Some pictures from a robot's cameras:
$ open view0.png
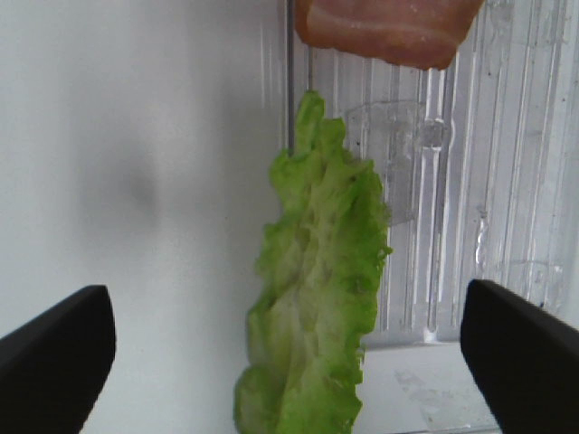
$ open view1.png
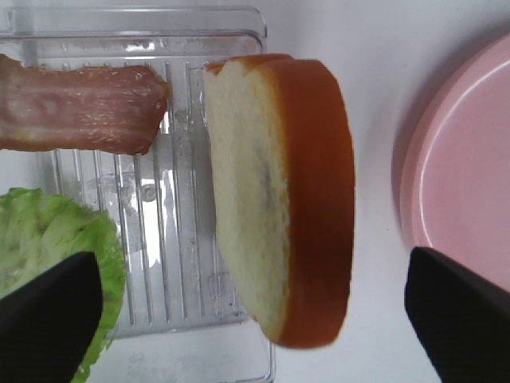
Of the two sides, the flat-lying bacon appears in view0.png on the right.
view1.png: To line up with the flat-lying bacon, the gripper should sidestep left.
